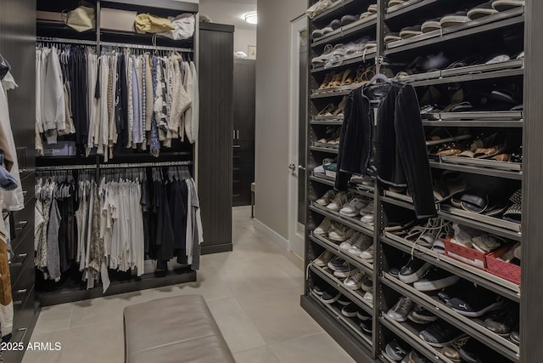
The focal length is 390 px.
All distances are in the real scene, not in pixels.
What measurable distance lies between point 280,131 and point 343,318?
98.1 inches

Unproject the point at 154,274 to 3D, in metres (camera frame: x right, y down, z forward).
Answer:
(-1.04, 0.82, 3.51)

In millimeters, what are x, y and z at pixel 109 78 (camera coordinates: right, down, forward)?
(-1269, -806, 3096)

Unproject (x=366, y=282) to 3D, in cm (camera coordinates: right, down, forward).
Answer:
(60, 64, 250)

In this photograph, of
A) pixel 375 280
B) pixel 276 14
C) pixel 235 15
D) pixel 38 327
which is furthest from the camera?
pixel 235 15

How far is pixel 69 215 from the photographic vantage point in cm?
310

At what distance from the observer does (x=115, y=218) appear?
313 cm

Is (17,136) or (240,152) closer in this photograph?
(17,136)

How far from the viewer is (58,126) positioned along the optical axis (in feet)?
9.62

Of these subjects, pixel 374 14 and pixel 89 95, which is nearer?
pixel 374 14

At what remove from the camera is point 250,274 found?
379 centimetres

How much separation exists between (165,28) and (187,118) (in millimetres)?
757

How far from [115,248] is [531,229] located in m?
2.83

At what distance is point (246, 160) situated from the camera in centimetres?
677

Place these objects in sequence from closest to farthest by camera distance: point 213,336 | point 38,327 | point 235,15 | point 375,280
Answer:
point 213,336, point 375,280, point 38,327, point 235,15

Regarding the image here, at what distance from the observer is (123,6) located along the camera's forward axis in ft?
10.9

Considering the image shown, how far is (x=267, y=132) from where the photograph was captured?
4949mm

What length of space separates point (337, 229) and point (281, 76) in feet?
7.67

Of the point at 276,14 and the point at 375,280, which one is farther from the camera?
the point at 276,14

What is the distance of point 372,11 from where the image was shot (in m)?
2.25

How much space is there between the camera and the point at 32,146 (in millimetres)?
2695

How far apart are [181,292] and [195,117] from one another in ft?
4.89

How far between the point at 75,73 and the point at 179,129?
88cm
